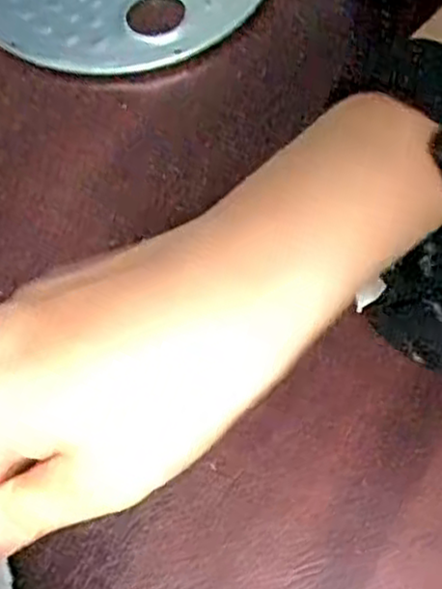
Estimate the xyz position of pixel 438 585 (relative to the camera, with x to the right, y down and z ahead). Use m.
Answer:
(0.084, 0.113, 0.279)

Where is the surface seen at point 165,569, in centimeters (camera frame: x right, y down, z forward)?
(-2.2, 11.0, 29.8)

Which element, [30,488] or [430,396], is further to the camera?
[430,396]

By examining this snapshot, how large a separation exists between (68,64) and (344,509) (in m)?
0.289

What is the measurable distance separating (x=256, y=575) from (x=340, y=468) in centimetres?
5.4

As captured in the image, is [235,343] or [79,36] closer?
[235,343]

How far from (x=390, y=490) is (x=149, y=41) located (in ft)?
0.939

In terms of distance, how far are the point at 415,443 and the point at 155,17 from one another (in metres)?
0.288

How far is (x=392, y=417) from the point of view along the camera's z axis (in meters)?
0.310

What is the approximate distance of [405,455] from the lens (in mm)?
303

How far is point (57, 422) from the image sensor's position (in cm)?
20.5

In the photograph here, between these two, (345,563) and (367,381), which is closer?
(345,563)

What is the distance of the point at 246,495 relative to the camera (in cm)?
30.8

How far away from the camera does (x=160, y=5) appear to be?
1.500 feet

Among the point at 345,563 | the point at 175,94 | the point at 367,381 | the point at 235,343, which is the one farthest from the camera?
the point at 175,94

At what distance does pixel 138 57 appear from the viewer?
0.439 m

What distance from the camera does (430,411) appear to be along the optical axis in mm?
309

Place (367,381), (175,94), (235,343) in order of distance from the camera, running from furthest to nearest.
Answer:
(175,94)
(367,381)
(235,343)

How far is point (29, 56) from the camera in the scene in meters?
0.448

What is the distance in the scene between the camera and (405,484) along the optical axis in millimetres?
298

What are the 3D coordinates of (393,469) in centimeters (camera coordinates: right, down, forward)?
(7.0, 7.2, 30.1)

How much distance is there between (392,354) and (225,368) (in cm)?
13.3

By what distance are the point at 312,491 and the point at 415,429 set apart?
1.98 inches
